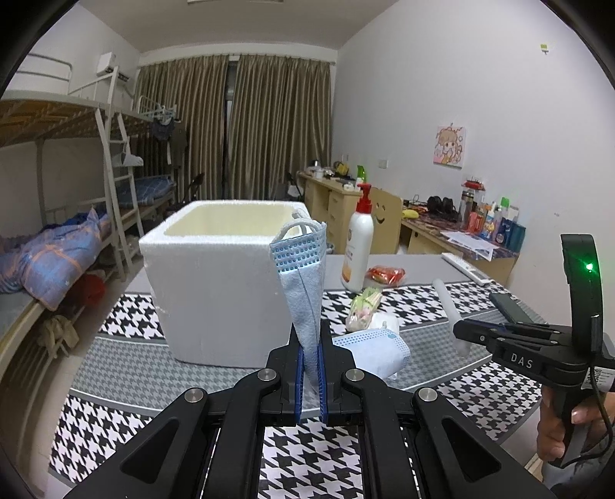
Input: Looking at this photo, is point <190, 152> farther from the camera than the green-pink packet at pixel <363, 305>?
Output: Yes
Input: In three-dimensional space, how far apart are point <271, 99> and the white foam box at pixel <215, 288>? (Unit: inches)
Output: 153.3 inches or so.
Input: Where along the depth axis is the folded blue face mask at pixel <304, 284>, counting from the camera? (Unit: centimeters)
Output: I'd say 9.0 centimeters.
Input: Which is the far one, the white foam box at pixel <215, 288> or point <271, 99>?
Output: That's point <271, 99>.
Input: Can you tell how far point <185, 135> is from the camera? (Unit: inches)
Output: I'd say 111.9 inches.
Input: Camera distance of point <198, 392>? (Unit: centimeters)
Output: The camera is 6.4 centimeters from point <198, 392>.
